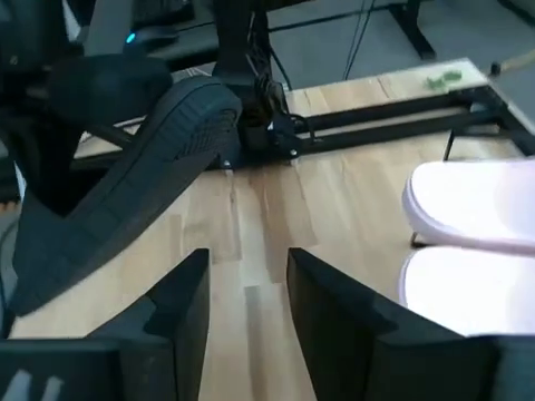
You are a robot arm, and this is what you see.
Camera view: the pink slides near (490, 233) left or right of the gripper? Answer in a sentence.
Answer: Relative to my fingers, the pink slides near (490, 233) is on my right.
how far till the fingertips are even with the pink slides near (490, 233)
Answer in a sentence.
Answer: The remaining forward travel before the fingers are even with the pink slides near (490, 233) is 12.6 centimeters.
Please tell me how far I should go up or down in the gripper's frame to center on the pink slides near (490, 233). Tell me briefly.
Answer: The gripper should go 5.2 centimeters down.
